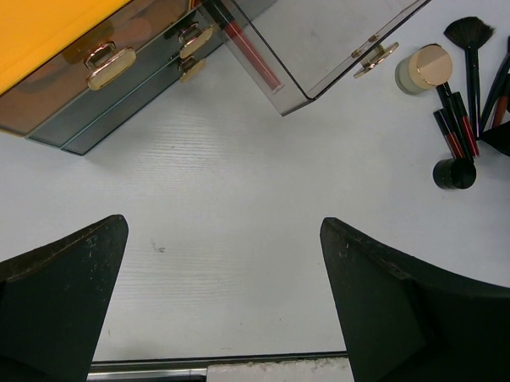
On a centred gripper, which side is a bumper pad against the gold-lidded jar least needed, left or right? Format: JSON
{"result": "left"}
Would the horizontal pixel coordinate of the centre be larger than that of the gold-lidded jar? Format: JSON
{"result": "no"}
